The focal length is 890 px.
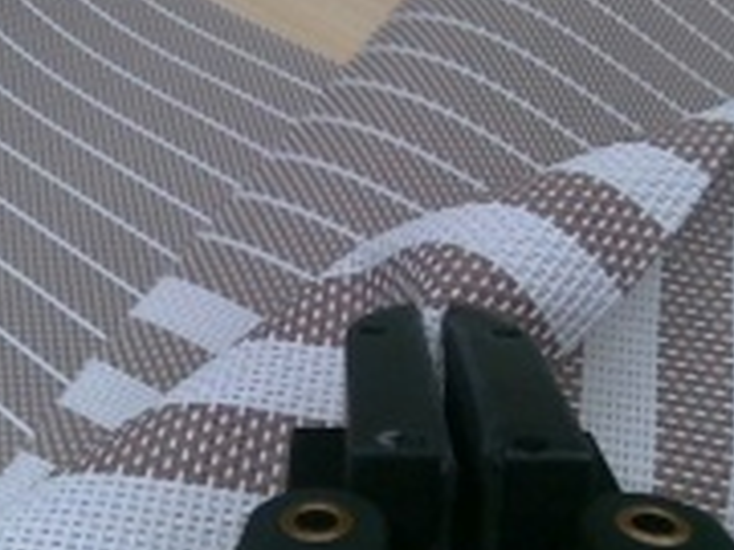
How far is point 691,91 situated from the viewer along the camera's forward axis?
240 mm

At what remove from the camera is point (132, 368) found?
18.8 centimetres

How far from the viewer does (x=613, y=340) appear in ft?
0.49

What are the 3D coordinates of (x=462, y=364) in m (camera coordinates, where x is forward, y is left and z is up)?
(0.091, -0.010, -0.009)

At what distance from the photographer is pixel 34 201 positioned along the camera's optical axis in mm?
219

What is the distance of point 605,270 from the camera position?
0.14m

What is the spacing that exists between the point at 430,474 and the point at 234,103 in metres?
0.18

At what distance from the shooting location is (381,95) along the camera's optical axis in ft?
0.74

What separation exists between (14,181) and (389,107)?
3.81 inches

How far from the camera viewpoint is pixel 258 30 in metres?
0.26

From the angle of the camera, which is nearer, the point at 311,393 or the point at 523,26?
the point at 311,393

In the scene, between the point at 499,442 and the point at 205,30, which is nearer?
the point at 499,442

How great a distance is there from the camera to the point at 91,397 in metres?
0.18

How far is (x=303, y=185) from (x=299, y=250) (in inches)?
0.78

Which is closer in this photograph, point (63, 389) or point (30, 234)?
point (63, 389)

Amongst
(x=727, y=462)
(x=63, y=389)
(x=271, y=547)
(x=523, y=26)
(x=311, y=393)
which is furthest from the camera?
(x=523, y=26)

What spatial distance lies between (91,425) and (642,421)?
10.8cm

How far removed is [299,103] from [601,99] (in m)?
0.08

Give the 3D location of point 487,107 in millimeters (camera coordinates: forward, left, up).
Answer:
(226, -30, 42)

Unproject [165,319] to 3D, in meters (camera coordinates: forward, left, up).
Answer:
(0.195, 0.045, -0.010)

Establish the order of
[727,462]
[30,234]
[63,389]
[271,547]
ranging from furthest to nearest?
1. [30,234]
2. [63,389]
3. [727,462]
4. [271,547]

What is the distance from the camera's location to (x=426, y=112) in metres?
0.22

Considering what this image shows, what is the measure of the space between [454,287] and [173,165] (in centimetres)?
11.9
